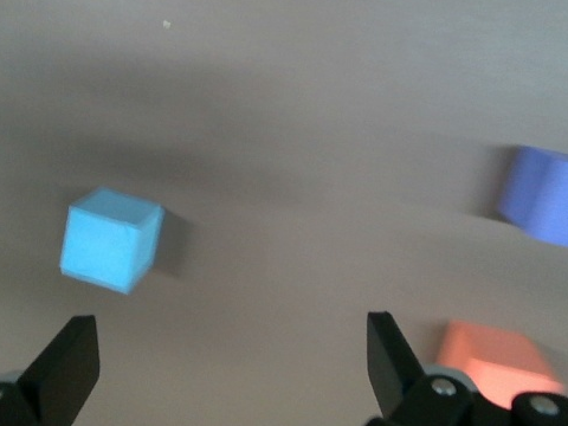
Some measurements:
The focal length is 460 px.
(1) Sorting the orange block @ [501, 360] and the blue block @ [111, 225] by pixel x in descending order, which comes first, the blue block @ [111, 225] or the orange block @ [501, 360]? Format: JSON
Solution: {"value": "the orange block"}
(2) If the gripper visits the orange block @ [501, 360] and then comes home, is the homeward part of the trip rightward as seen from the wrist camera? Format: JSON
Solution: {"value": "no"}
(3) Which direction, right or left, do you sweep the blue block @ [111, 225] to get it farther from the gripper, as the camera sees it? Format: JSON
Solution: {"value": "left"}
